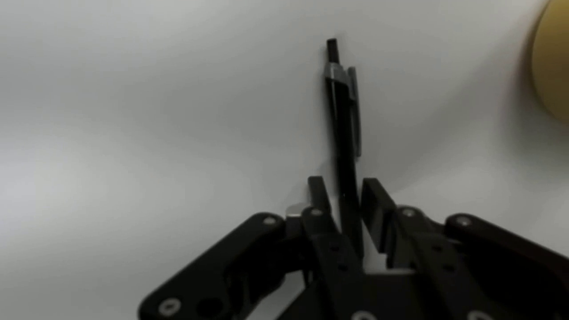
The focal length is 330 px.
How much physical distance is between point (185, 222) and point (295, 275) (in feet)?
0.244

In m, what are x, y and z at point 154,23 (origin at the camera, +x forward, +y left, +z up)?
(0.144, 0.058, 0.061)

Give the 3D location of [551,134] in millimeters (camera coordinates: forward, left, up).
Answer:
(175, -142, 14)

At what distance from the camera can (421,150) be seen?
17.5 cm

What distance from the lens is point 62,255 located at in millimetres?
189

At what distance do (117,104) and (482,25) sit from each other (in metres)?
0.176

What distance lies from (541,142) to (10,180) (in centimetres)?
28.1

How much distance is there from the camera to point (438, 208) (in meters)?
0.189

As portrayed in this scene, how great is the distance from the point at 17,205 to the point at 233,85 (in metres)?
0.134

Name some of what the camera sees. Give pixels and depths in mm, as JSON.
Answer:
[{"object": "thin black pen", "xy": [341, 111], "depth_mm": 159}, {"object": "cup", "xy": [553, 62], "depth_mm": 139}]

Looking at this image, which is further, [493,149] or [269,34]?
[493,149]

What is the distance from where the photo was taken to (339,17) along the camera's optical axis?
0.146 meters

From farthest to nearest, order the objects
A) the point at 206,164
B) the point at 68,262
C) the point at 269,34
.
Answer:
the point at 68,262, the point at 206,164, the point at 269,34

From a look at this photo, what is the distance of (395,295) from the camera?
8.7 centimetres

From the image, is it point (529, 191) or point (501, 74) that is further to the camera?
point (529, 191)

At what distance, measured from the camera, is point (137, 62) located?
5.90 inches

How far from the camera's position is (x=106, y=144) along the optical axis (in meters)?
0.164

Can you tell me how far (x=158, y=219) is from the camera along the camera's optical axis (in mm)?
183
